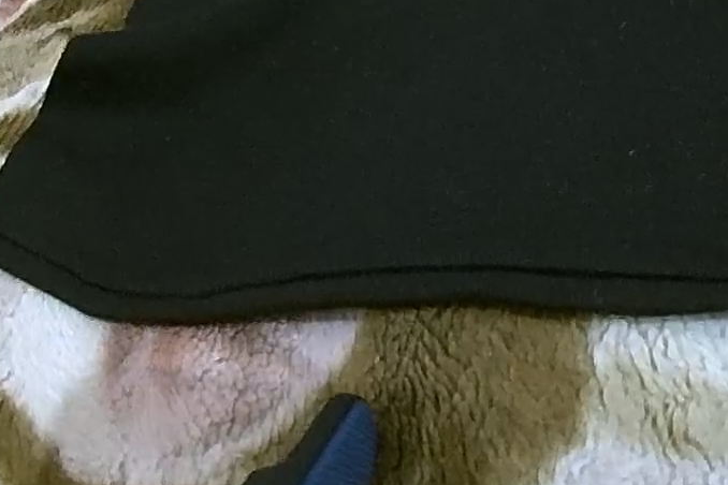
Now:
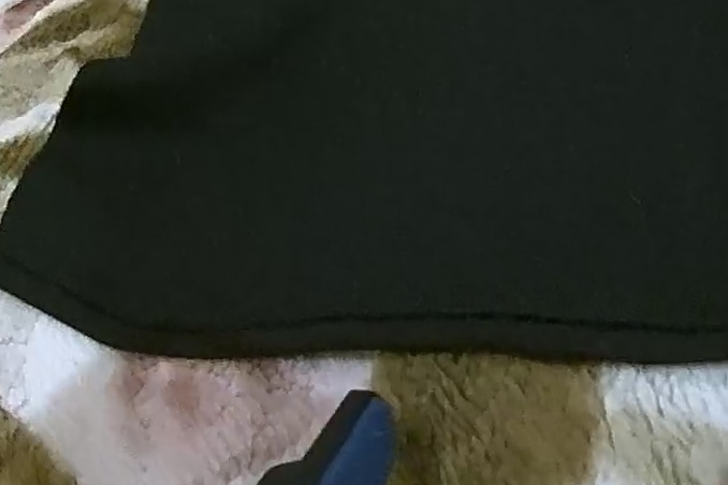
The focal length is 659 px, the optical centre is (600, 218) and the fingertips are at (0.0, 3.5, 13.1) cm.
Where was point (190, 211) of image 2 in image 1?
[177, 178]
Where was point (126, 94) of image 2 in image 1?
[115, 70]
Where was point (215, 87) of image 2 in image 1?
[204, 57]
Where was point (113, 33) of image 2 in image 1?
[105, 12]
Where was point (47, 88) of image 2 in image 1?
[39, 66]
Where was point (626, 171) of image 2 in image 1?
[620, 122]
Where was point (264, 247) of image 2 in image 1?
[250, 209]
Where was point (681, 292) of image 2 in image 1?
[676, 241]
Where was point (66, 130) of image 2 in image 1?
[55, 106]
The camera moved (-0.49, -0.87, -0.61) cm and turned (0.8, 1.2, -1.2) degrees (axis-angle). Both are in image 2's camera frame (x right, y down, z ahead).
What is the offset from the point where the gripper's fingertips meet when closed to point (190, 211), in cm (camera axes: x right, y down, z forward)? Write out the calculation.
In image 1: (177, 178)
Lens distortion: too large to triangulate
Depth ≈ 15.2 cm
Right of the camera ≈ -11.0 cm
Down from the camera ≈ -0.2 cm
Offset = (right, down, depth) - fingertips = (-11.0, -0.2, 15.2) - (0.0, 3.5, 13.1) = (-11.0, -3.7, 2.1) cm
If I closed now, would that point be between the fingertips? no
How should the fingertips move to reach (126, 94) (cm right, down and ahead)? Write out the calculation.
In image 1: (115, 70)
Lens distortion: too large to triangulate
Depth ≈ 16.3 cm
Right of the camera ≈ -14.7 cm
Down from the camera ≈ -3.8 cm
Offset = (right, down, depth) - fingertips = (-14.7, -3.8, 16.3) - (0.0, 3.5, 13.1) = (-14.7, -7.3, 3.2) cm
If I closed now, would that point be between the fingertips? no
